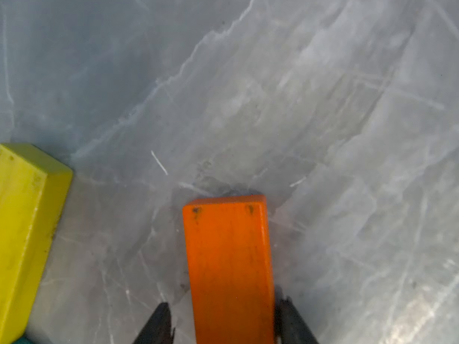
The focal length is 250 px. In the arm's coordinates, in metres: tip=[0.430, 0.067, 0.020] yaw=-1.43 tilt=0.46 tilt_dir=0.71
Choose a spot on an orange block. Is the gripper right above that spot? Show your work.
Orange block: pixel (230, 284)
Where the gripper would land: (227, 317)
Offset right in the image ≈ 0.002 m
Offset up in the image ≈ 0.017 m
Image right, in the arm's axes = (cos(yaw), sin(yaw)) = (cos(-1.43), sin(-1.43)) = (0.140, -0.990)
Image up, in the arm's axes = (-sin(yaw), cos(yaw)) = (0.990, 0.140)
Move = offset right · image right + offset up · image up = 0.002 · (0.140, -0.990) + 0.017 · (0.990, 0.140) = (0.017, 0.000) m
New position = tip + move = (0.430, 0.067) + (0.017, 0.000) = (0.447, 0.067) m
Distance to move = √(0.017² + 0.000²) = 0.017 m
Lined up (within 0.02 m)? 0.017 < 0.02, so yes
